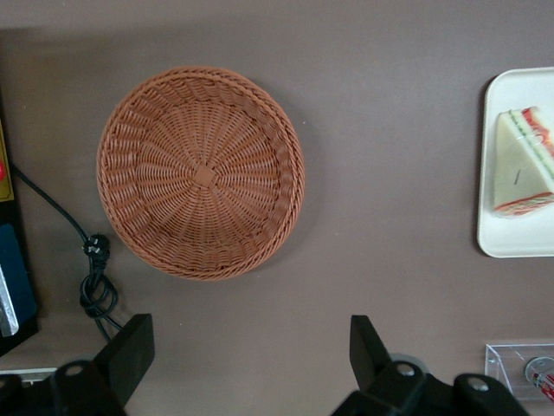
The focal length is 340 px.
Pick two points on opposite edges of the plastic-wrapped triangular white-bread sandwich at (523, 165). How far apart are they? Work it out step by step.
Physical size ~ 14.4 cm
Edge pixels: (523, 109), (523, 213)
Size in pixels = 213 - 109 = 104 px
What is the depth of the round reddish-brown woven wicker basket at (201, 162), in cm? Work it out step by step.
Physical size ~ 29.1 cm
Edge pixels: (200, 68), (200, 279)
Size in pixels = 279 - 68 = 211 px
Depth = focal length * physical size / size in pixels = 340 * 29.1 / 211 = 46.9 cm
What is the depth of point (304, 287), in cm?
53.7
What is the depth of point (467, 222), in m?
0.501
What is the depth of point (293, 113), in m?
0.489
